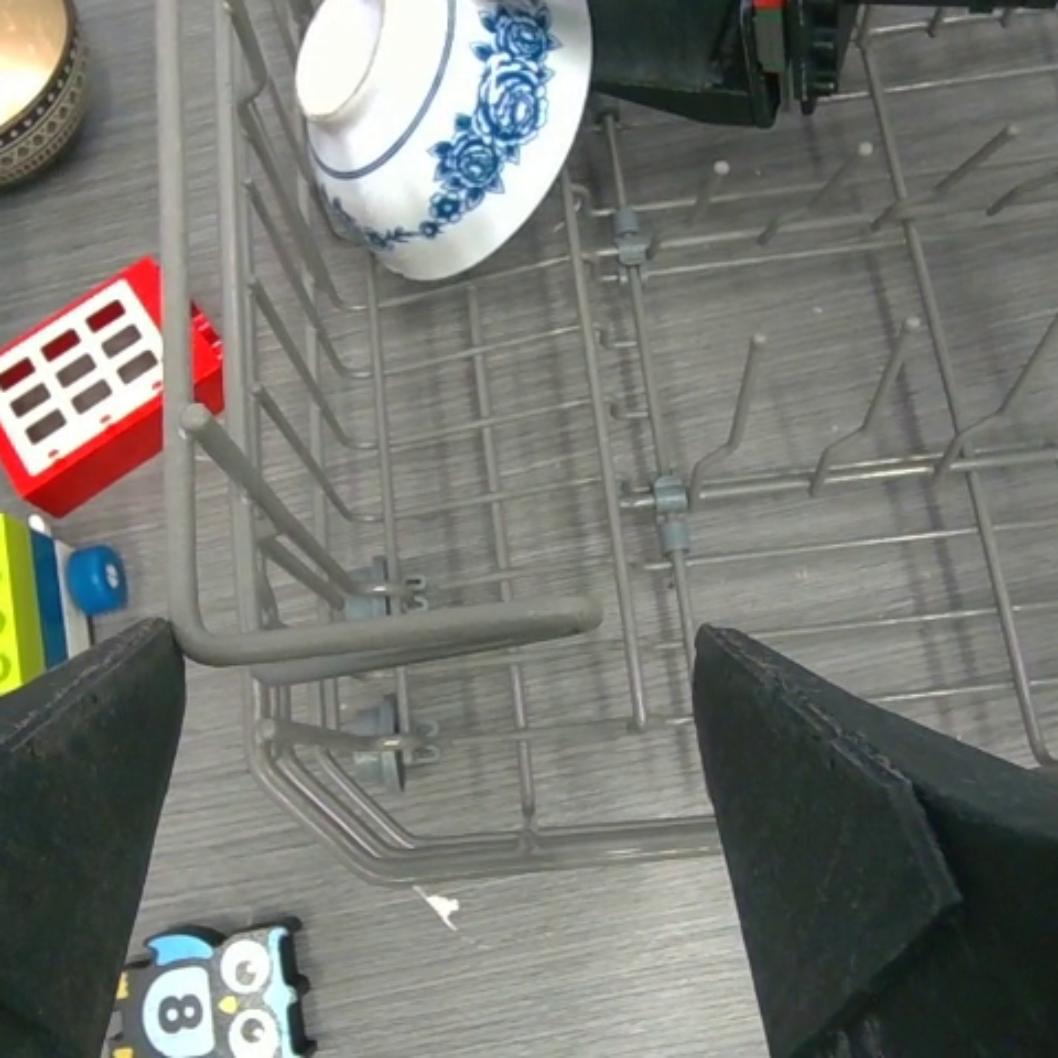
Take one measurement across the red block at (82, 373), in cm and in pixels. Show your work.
Physical span ≈ 6.9 cm
Endpoints: (49, 320), (139, 461)
Apparent span = √((139 - 49)² + (461 - 320)²) = 167 px
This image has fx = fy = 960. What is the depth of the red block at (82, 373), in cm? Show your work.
Distance from the camera = focal length × physical span / apparent span = 960 × 6.9 / 167 = 39.7 cm
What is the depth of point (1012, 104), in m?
0.41
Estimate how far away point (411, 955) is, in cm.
34.7
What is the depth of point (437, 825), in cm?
35.8
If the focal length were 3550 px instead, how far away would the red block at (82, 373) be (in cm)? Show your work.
Distance from the camera = focal length × physical span / apparent span = 3550 × 6.9 / 167 = 146.7 cm
